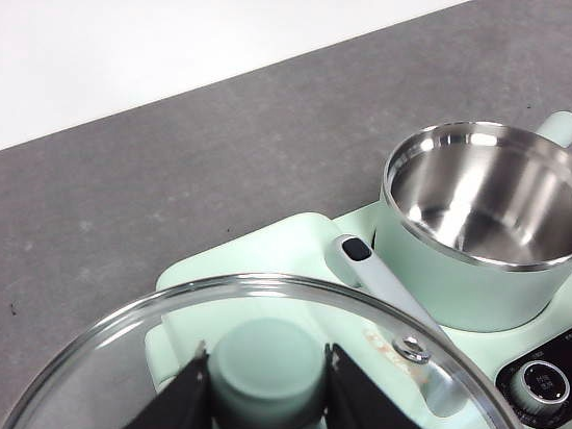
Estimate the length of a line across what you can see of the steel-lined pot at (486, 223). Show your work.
Real size ≈ 17.4 cm
Edge pixels: (474, 122), (497, 330)
Size in the image = √((497 - 474)² + (330 - 122)²) = 209 px
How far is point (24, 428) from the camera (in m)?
0.15
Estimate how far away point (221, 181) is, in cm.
58.3
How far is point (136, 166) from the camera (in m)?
0.61
